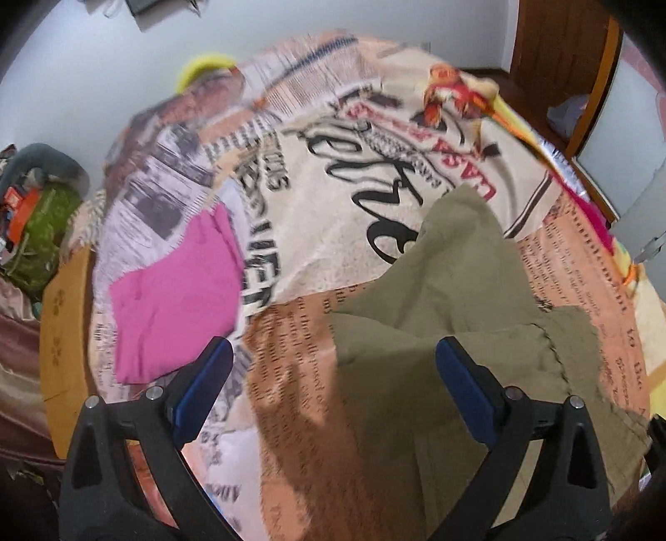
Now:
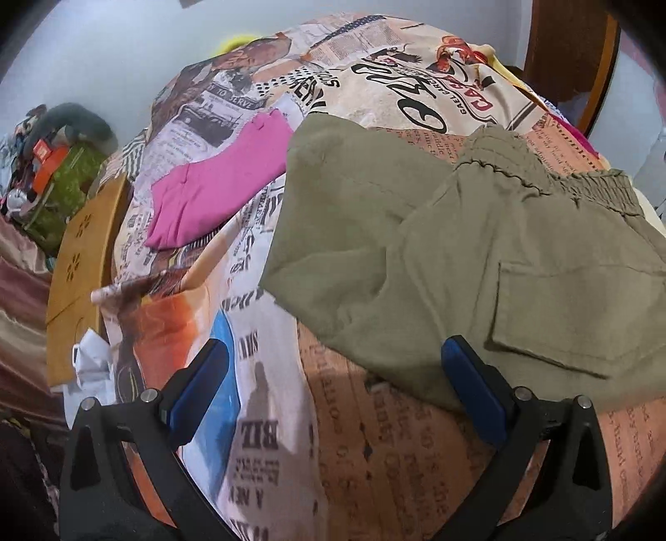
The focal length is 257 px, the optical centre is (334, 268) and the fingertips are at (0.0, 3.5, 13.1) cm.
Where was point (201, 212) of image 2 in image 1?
[159, 352]
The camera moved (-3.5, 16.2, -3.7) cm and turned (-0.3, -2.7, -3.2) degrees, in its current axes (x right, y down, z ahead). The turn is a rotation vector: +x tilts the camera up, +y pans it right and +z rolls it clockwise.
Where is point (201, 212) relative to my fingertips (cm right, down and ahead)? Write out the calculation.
Same point in image 1: (159, 352)
Lens distortion: too large to triangulate
Estimated depth ≈ 29.0 cm
Right of the camera ≈ -16.9 cm
Down from the camera ≈ -7.2 cm
From the fingertips = (right, down, depth) − fingertips = (-16.9, -7.2, 29.0) − (0.0, 3.5, 13.1) = (-16.9, -10.7, 15.9) cm
Between the fingers? no
